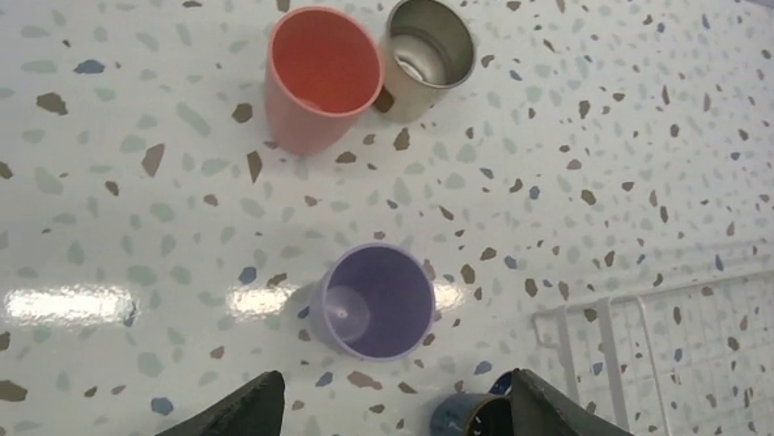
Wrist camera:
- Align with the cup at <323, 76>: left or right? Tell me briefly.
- From what I can see, left.
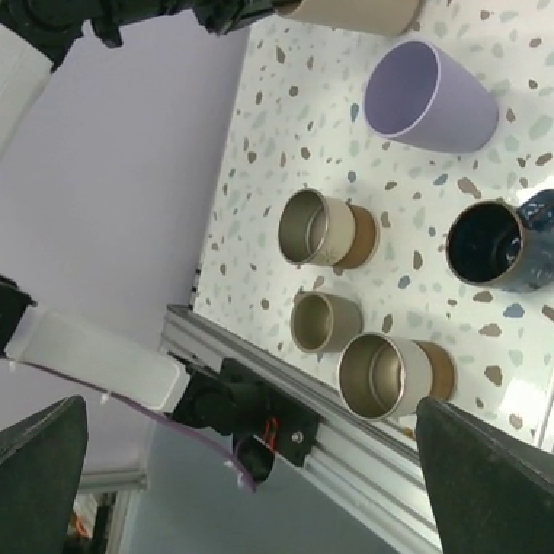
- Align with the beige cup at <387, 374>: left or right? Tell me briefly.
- From what I can see, right.
